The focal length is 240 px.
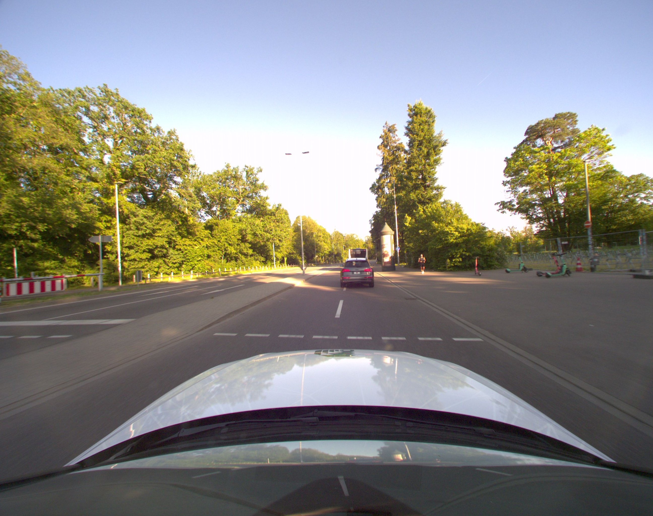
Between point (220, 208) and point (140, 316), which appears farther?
point (220, 208)

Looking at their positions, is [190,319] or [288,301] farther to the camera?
[288,301]

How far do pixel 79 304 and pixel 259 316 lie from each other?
9.51 metres

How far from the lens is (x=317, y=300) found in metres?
9.68

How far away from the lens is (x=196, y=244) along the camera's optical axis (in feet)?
118

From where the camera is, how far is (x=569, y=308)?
6.38 metres

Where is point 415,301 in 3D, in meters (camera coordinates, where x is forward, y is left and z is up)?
(9.08, -3.15, -1.65)

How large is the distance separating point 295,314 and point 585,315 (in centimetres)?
713

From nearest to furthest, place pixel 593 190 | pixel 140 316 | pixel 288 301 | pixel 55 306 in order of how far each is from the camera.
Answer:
pixel 140 316 → pixel 288 301 → pixel 55 306 → pixel 593 190

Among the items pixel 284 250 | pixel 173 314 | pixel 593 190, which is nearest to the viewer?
pixel 173 314

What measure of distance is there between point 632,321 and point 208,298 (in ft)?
44.1

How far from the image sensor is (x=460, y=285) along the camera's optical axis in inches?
490

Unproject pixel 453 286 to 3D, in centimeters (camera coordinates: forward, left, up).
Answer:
(1210, -606, -147)

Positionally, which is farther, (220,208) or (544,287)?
(220,208)

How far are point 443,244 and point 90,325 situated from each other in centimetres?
2241

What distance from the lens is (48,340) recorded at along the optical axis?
5379mm

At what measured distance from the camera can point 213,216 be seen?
5358 centimetres

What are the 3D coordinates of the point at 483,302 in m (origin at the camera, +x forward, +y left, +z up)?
(7.92, -4.95, -1.48)

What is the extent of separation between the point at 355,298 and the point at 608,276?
11.9m

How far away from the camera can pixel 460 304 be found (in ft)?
25.9

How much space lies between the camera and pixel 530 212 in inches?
1545

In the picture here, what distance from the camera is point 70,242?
2258 cm

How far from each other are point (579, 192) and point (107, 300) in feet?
188
